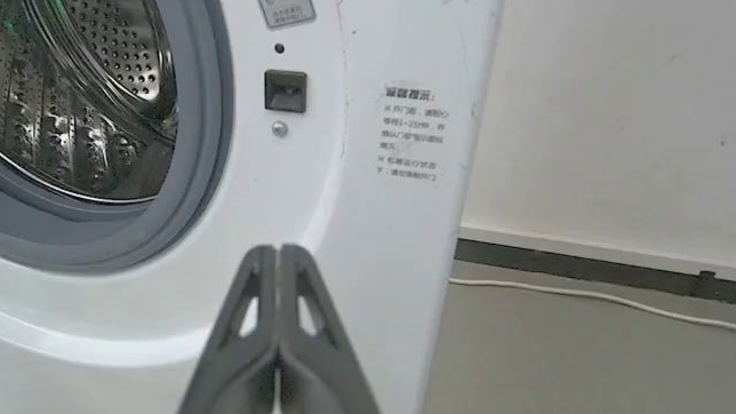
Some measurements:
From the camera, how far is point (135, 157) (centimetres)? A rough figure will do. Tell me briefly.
The depth is 44 cm.
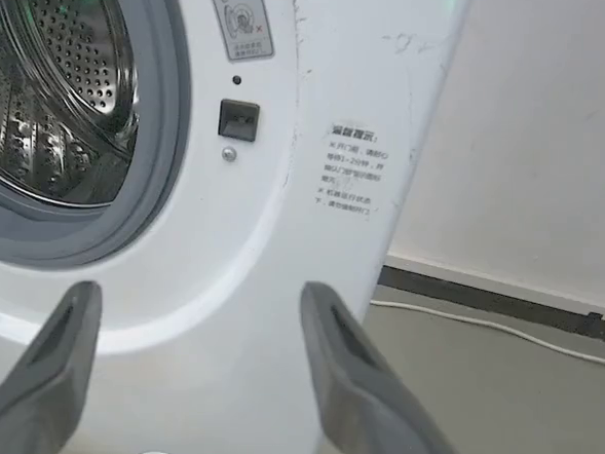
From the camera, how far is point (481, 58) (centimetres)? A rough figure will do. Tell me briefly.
The depth is 76 cm.
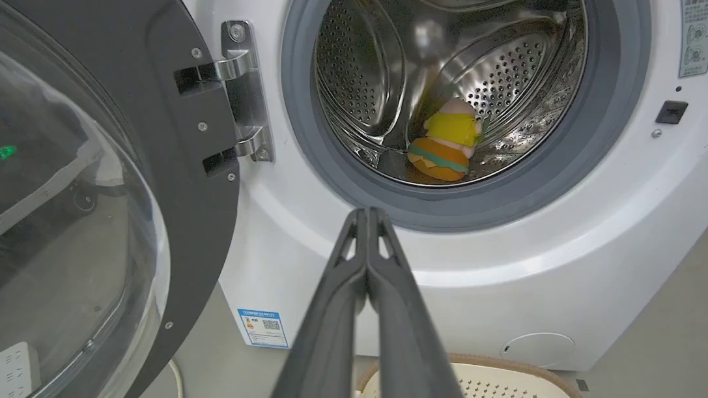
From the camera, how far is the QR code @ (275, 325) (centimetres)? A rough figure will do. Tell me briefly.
The depth is 53 cm.
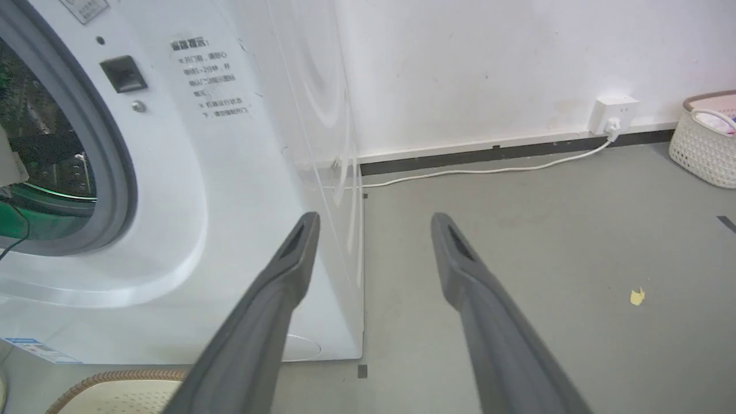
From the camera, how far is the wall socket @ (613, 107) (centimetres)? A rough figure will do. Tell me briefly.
The depth is 70 cm.
